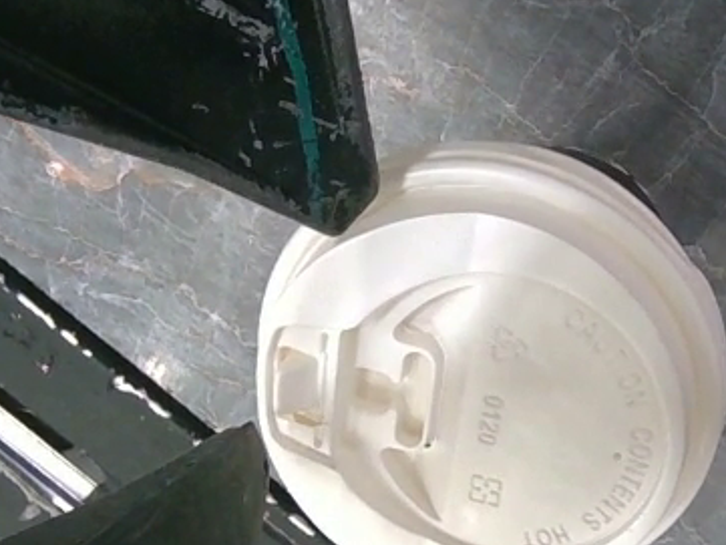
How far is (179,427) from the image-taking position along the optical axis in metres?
0.331

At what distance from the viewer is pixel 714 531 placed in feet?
0.876

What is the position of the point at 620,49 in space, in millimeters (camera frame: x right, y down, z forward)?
(73, -63, 243)

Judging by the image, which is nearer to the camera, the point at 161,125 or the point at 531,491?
the point at 161,125

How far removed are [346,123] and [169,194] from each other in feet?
0.606

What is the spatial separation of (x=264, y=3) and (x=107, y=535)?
6.8 centimetres

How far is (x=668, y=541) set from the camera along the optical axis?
27.4cm

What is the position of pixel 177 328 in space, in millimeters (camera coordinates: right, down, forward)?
(-63, 20, 321)

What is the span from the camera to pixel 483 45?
0.843ft

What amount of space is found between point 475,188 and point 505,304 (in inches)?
0.79

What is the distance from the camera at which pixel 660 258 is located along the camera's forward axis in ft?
0.466

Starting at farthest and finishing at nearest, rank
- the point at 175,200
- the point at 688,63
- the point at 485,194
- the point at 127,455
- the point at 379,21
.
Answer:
the point at 127,455 → the point at 175,200 → the point at 379,21 → the point at 688,63 → the point at 485,194

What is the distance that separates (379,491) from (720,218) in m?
0.142

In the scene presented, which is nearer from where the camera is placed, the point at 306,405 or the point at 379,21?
the point at 306,405

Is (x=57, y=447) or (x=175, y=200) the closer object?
(x=175, y=200)

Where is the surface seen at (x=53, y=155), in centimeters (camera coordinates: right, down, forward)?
(-10.2, -3.8, 32.0)

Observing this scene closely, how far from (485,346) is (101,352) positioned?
220mm

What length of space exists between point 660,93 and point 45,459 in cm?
26.6

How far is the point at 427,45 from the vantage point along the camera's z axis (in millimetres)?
263

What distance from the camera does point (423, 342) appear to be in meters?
0.151

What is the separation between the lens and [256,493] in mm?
149

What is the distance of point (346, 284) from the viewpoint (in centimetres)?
15.2

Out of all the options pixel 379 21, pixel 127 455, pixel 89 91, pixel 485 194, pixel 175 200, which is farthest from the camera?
pixel 127 455
